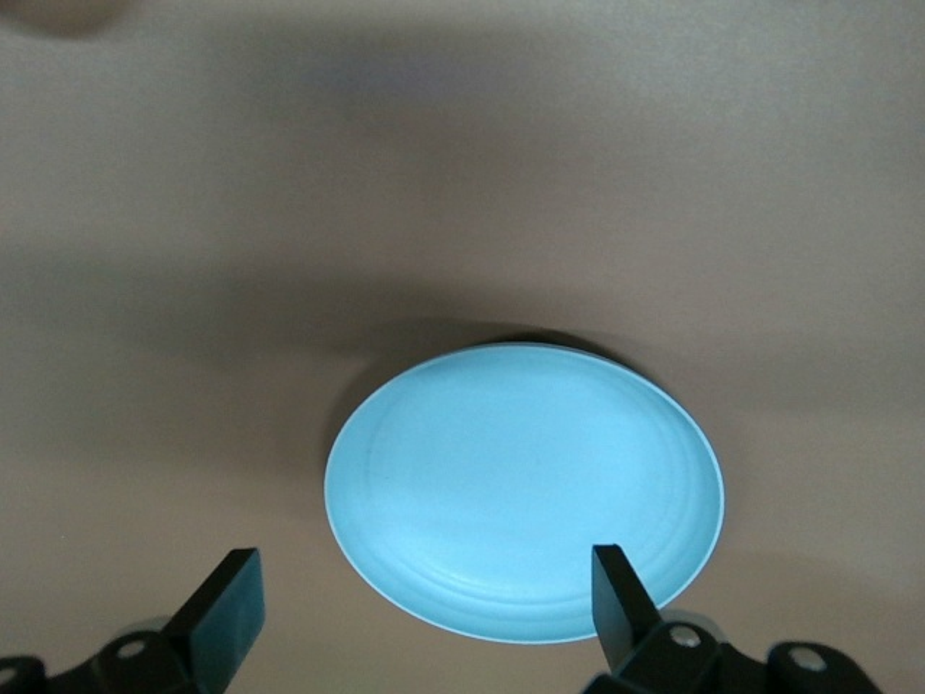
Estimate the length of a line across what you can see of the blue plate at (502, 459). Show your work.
Physical size ~ 20.0 cm
Opposite edges: (325, 493), (721, 493)
Size in pixels = 721 - 325 = 396 px
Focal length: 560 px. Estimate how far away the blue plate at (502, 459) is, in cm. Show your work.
Distance = focal length * physical size / size in pixels = 560 * 20.0 / 396 = 28.3 cm
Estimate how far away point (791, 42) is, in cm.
19.6
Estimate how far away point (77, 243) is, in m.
0.257
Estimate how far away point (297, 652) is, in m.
0.388
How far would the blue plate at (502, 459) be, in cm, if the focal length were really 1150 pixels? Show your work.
Distance = focal length * physical size / size in pixels = 1150 * 20.0 / 396 = 58.1 cm
